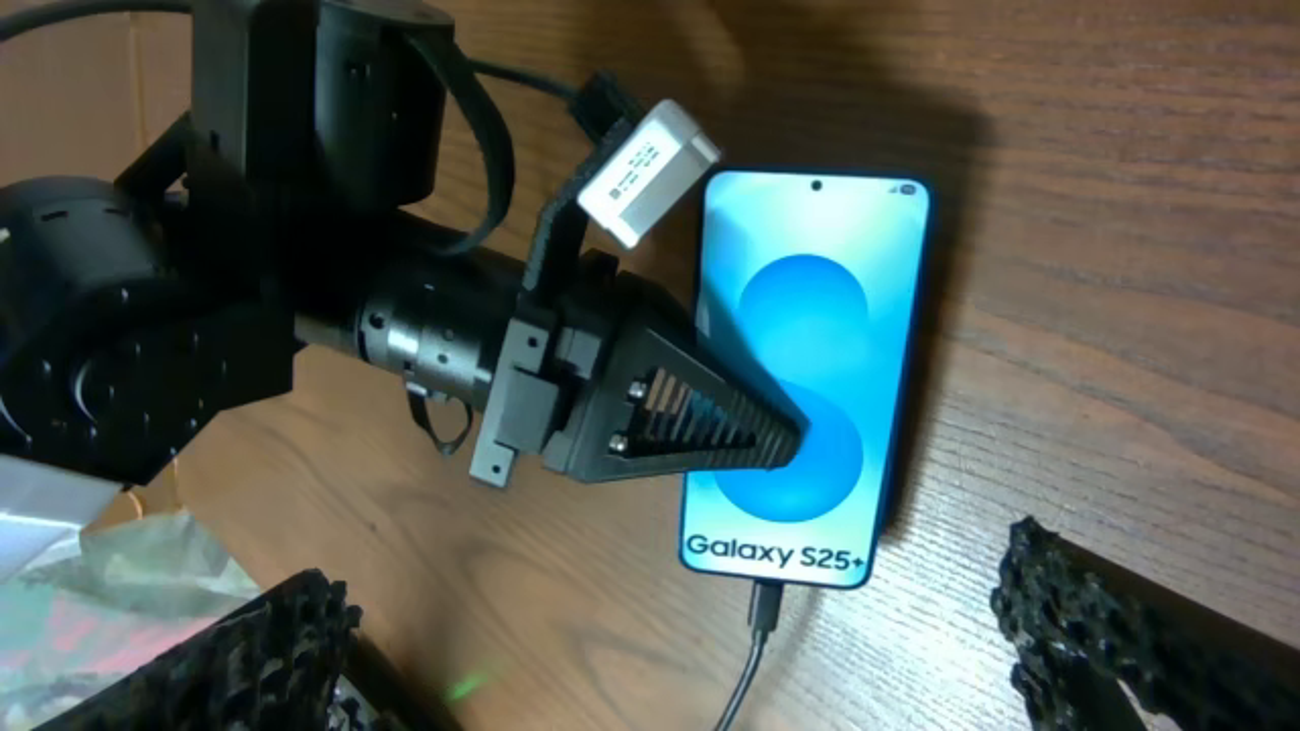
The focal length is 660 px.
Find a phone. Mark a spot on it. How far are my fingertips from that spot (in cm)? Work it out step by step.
Where the fingertips would meet: pixel (642, 604), depth ≈ 9.5 cm
Phone: pixel (809, 234), depth ≈ 22.3 cm
Ahead = object depth - fingertip depth = 22.3 - 9.5 = 12.8 cm
Right of the fingertips ≈ 5.6 cm
Down from the fingertips ≈ -7.8 cm
Straight-line distance = √(ahead² + right² + down²) = √(12.8² + 5.6² + (-7.8)²) = 16.0 cm
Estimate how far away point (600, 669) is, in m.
0.392
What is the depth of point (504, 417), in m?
0.204
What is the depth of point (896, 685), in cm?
27.4
